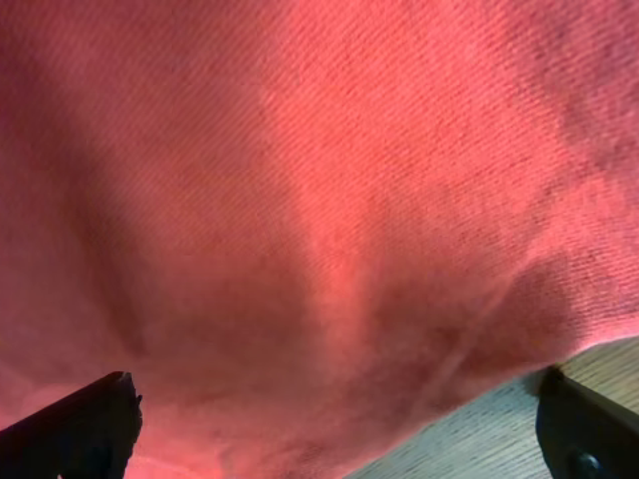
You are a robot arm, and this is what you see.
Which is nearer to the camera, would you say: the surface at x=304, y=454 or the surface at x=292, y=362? surface at x=292, y=362
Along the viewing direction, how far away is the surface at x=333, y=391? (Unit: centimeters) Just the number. 10.3
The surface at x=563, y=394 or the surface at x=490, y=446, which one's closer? surface at x=563, y=394
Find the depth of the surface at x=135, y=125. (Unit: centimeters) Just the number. 7.2
